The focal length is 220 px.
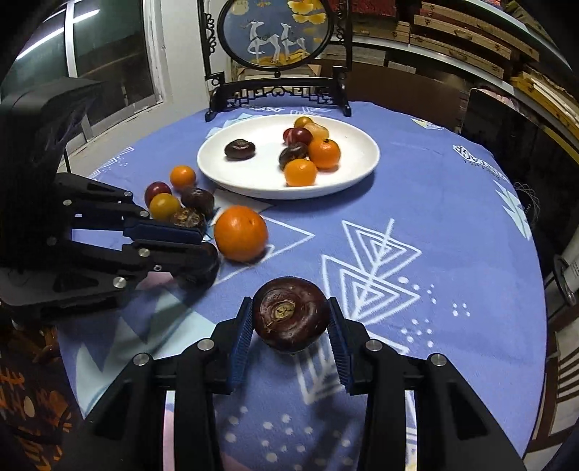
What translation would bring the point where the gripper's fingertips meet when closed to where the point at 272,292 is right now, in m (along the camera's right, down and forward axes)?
(-0.011, -0.013, -0.015)

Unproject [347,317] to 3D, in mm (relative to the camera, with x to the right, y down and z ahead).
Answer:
(42, 52, 155)

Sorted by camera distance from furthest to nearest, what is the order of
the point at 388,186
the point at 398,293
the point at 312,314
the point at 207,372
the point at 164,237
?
the point at 388,186
the point at 398,293
the point at 164,237
the point at 312,314
the point at 207,372

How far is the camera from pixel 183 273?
0.146 metres

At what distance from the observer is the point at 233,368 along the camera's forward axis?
7.0 cm

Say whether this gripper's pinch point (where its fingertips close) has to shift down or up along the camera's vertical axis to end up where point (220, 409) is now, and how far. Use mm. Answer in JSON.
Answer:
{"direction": "down", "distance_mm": 67}

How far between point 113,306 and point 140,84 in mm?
1590

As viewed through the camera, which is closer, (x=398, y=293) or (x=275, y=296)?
(x=275, y=296)

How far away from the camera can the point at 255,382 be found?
124 mm

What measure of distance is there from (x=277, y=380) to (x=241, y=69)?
177.8cm

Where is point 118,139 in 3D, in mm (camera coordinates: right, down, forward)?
(-1026, -634, 909)

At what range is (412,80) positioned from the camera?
2.543 ft

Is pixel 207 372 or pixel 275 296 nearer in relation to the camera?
pixel 207 372

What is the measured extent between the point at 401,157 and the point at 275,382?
0.366m

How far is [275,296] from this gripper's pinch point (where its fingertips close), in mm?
23

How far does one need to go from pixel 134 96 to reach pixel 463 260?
168.1cm

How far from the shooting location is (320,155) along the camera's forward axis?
25.7 cm

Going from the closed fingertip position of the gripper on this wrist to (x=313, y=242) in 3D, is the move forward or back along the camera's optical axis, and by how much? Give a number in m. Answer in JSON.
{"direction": "forward", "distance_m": 0.076}

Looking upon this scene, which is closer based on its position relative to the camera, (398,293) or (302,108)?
(398,293)

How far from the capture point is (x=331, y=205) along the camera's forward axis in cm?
24.0

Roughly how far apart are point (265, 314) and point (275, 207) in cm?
15.3

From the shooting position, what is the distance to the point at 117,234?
8.68 inches

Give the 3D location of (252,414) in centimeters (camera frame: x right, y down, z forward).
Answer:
(-2.4, 10.4, 10.8)

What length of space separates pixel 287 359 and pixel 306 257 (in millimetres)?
89

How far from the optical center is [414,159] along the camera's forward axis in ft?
1.042

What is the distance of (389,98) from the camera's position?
91.8cm

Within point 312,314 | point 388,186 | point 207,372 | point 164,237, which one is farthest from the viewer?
point 388,186
